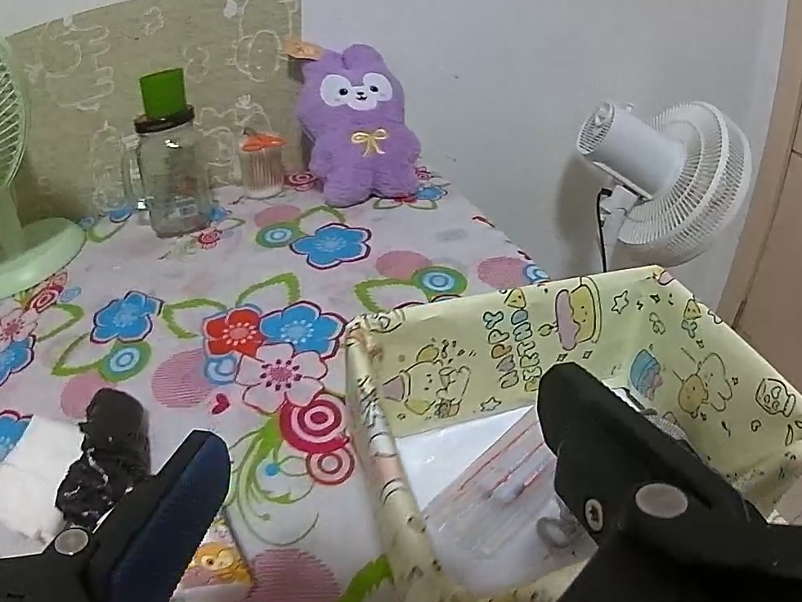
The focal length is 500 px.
The true width of the purple plush bunny is 11.6 cm.
The direct distance between the green lid near (x=164, y=87) and the yellow cartoon-print fabric box near (x=436, y=364) works out to 42.8 cm.
In camera coordinates, the green lid has a depth of 44.9 cm.
